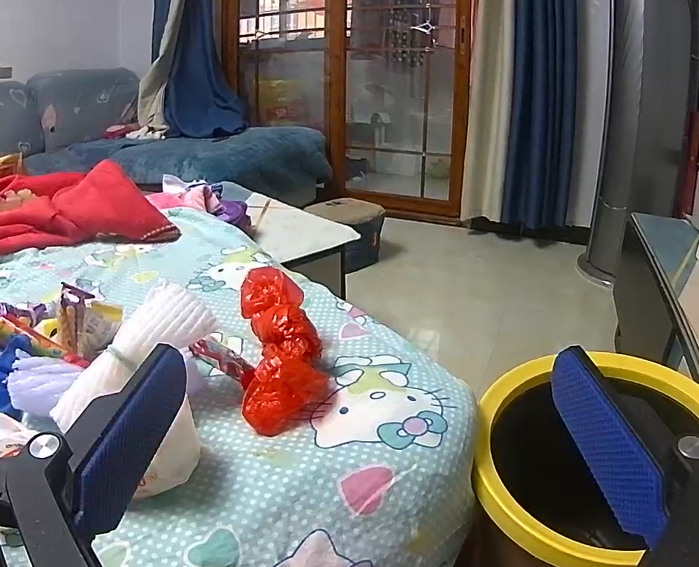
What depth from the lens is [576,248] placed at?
2.063 m

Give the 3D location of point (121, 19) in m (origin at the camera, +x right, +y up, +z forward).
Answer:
(-1.881, 2.049, 2.817)

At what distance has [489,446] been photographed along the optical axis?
1.126 ft

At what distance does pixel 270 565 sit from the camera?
210 millimetres

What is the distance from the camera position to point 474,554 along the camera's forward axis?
358mm

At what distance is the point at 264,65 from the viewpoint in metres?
2.695

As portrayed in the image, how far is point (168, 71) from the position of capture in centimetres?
236.7

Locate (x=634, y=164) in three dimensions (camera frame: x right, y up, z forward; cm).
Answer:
(113.3, 44.5, 148.3)

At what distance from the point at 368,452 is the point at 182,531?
0.126 m

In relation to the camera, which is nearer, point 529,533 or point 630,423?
point 630,423

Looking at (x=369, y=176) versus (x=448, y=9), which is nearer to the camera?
(x=448, y=9)

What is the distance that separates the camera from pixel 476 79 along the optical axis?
6.187ft

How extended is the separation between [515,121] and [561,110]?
24.1 centimetres

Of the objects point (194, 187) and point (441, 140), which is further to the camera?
point (441, 140)

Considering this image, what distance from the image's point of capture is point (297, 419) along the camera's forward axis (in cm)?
30.7

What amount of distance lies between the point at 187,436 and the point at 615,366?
16.55 inches

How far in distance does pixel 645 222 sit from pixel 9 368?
4.641 ft

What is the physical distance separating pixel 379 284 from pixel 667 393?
141.1 cm

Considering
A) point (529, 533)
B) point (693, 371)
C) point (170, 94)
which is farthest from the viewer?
point (170, 94)

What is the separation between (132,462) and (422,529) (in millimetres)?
230

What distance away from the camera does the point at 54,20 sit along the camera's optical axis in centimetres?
233.5

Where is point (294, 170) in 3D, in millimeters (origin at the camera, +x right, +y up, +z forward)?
(-293, 585, 2289)

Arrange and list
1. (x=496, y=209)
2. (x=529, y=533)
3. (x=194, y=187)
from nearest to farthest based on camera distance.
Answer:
1. (x=529, y=533)
2. (x=194, y=187)
3. (x=496, y=209)
